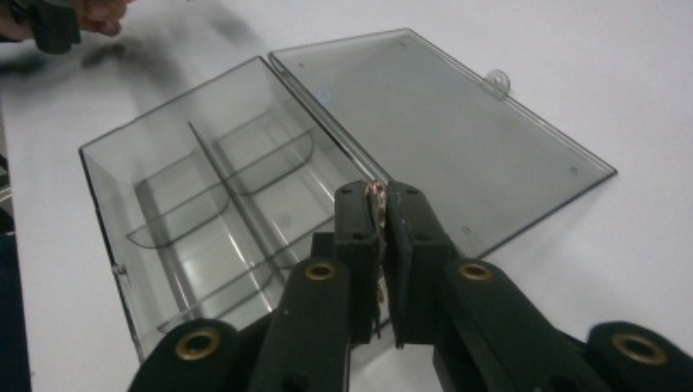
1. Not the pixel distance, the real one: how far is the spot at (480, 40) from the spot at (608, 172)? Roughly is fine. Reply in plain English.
A string stretched from the spot at (480, 40) to the spot at (608, 172) would measure 14 centimetres.
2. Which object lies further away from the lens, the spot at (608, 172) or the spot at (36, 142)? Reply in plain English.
Of the spot at (608, 172) and the spot at (36, 142), the more remote from the camera is the spot at (36, 142).
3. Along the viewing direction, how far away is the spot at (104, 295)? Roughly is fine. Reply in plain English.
The distance from the camera to the spot at (104, 295) is 21 centimetres.
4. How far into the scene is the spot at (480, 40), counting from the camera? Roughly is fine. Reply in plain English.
From the lens, the spot at (480, 40) is about 29 centimetres away.
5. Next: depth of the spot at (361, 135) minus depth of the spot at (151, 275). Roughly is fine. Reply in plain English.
Compared with the spot at (151, 275), the spot at (361, 135) is farther from the lens by 4 centimetres.
